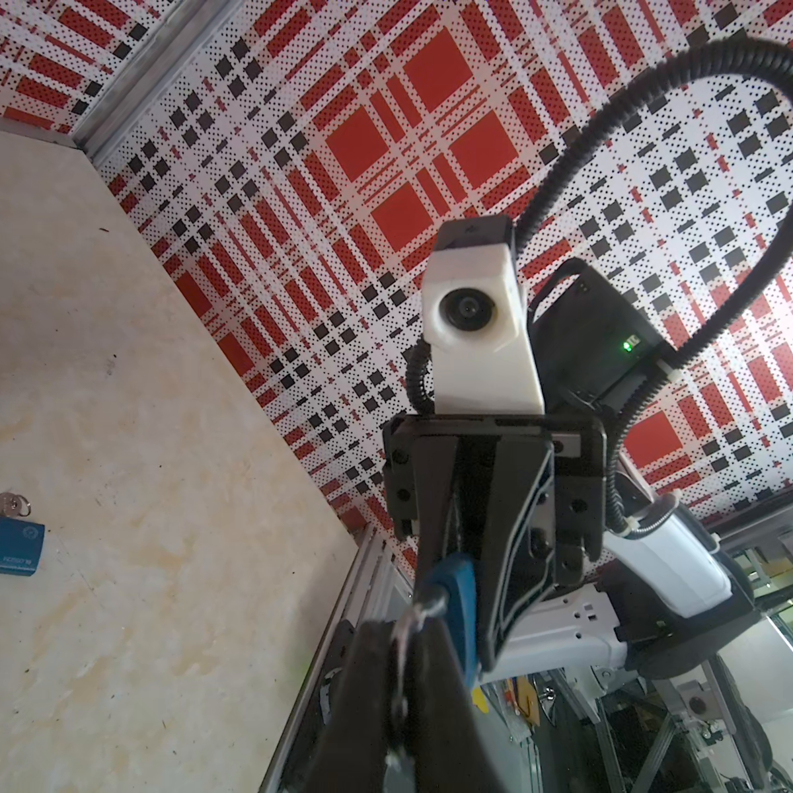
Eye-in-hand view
Query: If the blue padlock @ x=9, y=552 were nudged away from the picture's centre line, which way would it travel, left or right?
Result: left
Query: To tow the blue padlock closer to the centre of the photo, which side of it should the rope be tied to, right or left?
Result: right
